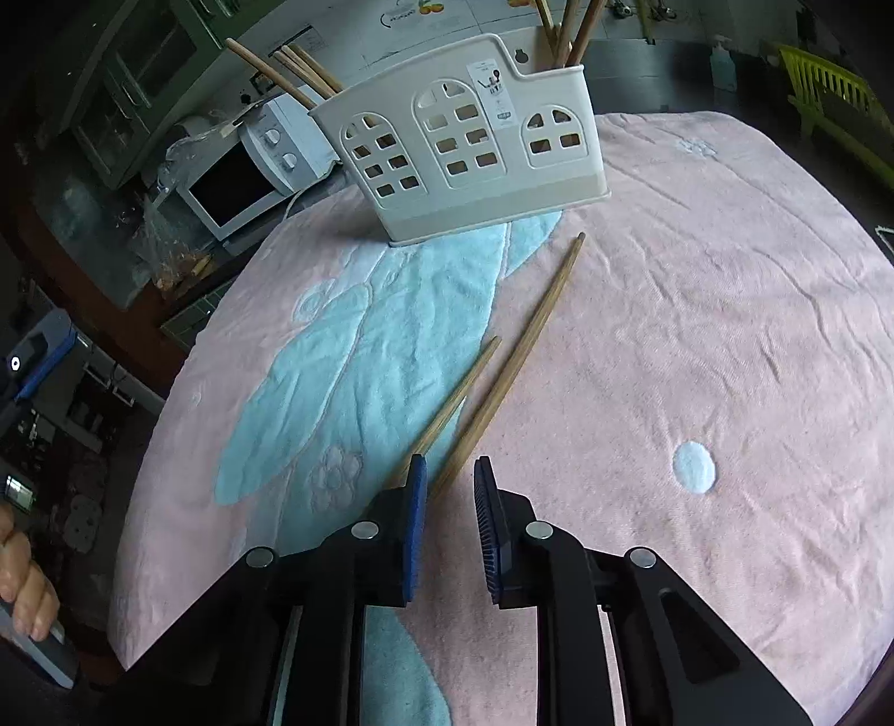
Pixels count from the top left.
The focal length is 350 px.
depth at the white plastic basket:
187 mm
